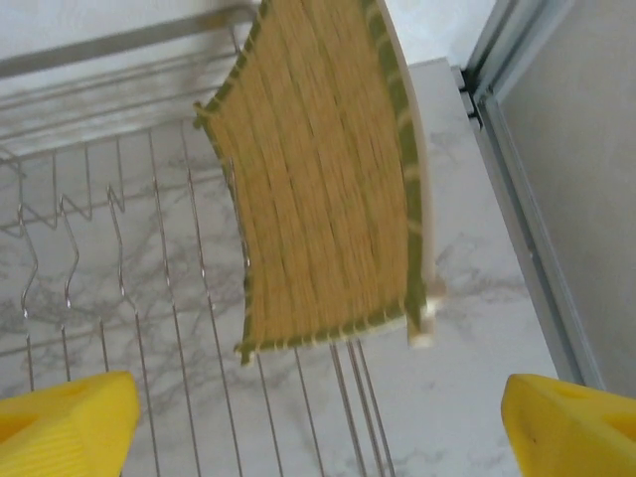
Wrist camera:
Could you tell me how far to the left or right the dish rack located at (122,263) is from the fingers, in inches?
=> left: 7.1 inches
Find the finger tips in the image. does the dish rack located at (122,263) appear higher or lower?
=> higher
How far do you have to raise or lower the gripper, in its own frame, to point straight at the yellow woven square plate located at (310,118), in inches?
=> up: 1.7 inches
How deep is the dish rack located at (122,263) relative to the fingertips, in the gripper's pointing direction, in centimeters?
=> 24.0 centimeters
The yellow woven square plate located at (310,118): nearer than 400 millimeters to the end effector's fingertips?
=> yes
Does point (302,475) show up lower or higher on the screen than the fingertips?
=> lower
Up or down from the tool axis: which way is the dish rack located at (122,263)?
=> down
